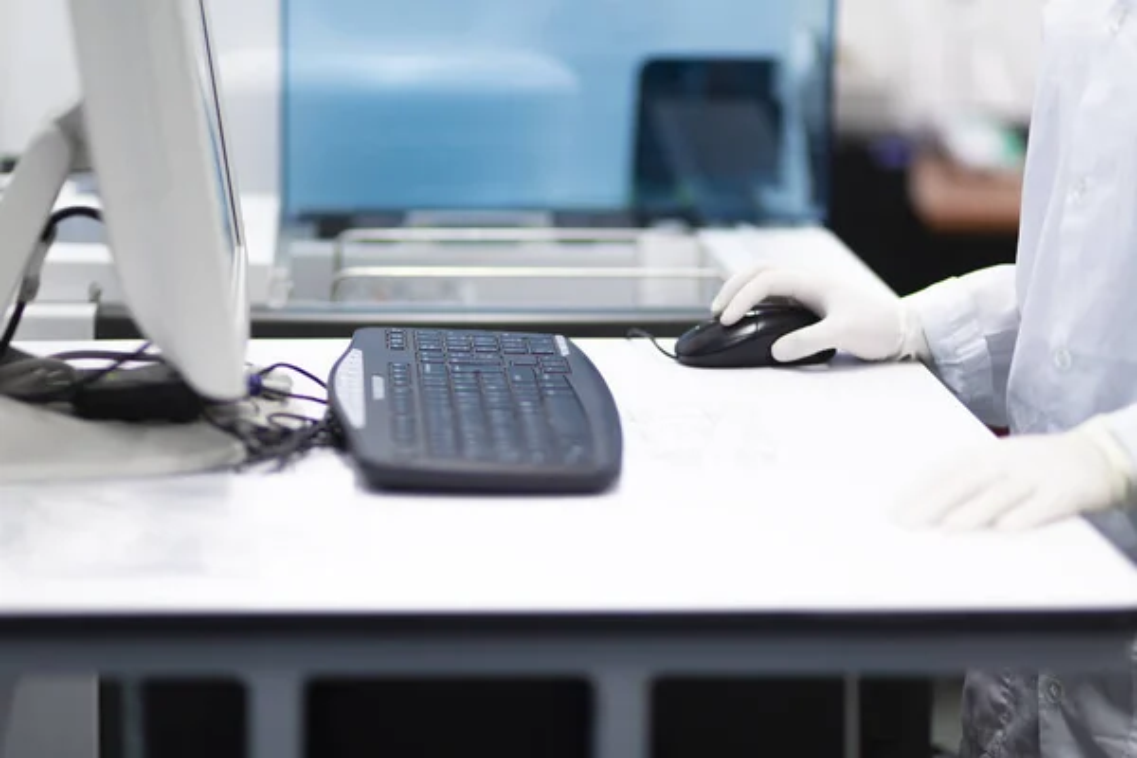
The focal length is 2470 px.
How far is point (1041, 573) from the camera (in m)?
1.580
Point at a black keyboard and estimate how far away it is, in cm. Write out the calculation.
Position in the image: (474, 412)
Edge pixels: (330, 393), (618, 431)
Span in pixels = sqrt((618 - 330)**2 + (431 - 393)**2) = 290 px
True span ~ 20.9 cm
Distance from the camera = focal length * true span / span in pixels = 2470 * 20.9 / 290 = 178.0 cm
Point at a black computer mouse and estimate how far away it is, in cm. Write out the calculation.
Position in the image: (747, 338)
Edge pixels: (675, 351), (817, 321)
Span in pixels = sqrt((817 - 675)**2 + (351 - 321)**2) = 145 px
True span ~ 11.9 cm
Distance from the camera = focal length * true span / span in pixels = 2470 * 11.9 / 145 = 202.7 cm
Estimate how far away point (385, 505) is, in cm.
167.6
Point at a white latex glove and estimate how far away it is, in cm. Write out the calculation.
Position in the image: (1024, 482)
Edge pixels: (897, 508), (1132, 463)
Span in pixels = sqrt((1132 - 897)**2 + (508 - 463)**2) = 239 px
True span ~ 16.2 cm
Distance from the camera = focal length * true span / span in pixels = 2470 * 16.2 / 239 = 167.4 cm
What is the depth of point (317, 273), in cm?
270.0
